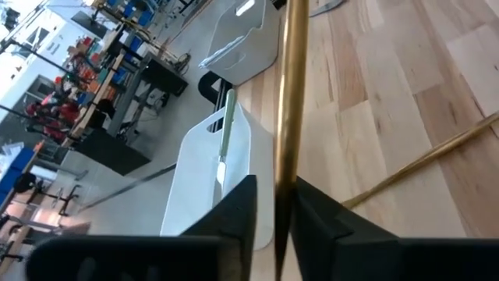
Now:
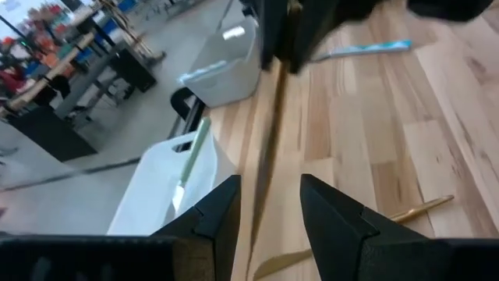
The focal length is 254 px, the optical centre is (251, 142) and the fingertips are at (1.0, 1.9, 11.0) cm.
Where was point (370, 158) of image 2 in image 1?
[412, 87]
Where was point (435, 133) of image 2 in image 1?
[488, 39]
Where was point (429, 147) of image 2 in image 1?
[483, 56]
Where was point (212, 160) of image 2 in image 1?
[246, 131]
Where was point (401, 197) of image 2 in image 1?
[457, 118]
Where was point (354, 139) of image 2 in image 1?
[390, 73]
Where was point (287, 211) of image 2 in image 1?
[330, 160]
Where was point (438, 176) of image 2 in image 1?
[496, 84]
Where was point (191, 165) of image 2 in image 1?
[227, 138]
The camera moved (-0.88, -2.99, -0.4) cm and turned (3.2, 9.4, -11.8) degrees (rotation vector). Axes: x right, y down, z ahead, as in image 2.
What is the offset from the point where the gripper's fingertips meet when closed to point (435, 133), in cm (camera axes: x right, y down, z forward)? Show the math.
Same point in image 1: (488, 39)
Lens distortion: small
With the camera's turn undone = (488, 39) rotated by (-3.2, -9.4, 11.8) degrees = (429, 106)
Disparity in y = 106 − 133 = -27 px
Pixels from centre = 106 − 142 = -36 px
Depth = (focal length × move down − pixels from centre × move ahead) / disparity = (254 × (-2.99) − (-36) × (-0.4)) / (-27) = (-759.46 − 14.4) / (-27) = -773.86 / (-27) = 28.7 cm
Right of the camera ≈ 21.2 cm
Down from the camera ≈ -1.0 cm
From the fingertips = (right, down, depth) − fingertips = (21.2, -1.0, 28.7) − (1.0, 1.9, 11.0) = (20.2, -2.9, 17.7) cm
Would the fingertips close on that exact spot? no
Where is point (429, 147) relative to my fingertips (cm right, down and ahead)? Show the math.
Same point in image 1: (483, 56)
Lens distortion: small
With the camera's turn undone = (483, 56) rotated by (-3.2, -9.4, 11.8) degrees = (423, 119)
Disparity in y = 119 − 147 = -28 px
Pixels from centre = 119 − 142 = -23 px
Depth = (focal length × move down − pixels from centre × move ahead) / disparity = (254 × (-2.99) − (-23) × (-0.4)) / (-28) = (-759.46 − 9.2) / (-28) = -768.66 / (-28) = 27.5 cm
Right of the camera ≈ 19.7 cm
Down from the camera ≈ 0.5 cm
From the fingertips = (right, down, depth) − fingertips = (19.7, 0.5, 27.5) − (1.0, 1.9, 11.0) = (18.7, -1.4, 16.5) cm
Would the fingertips close on that exact spot? no
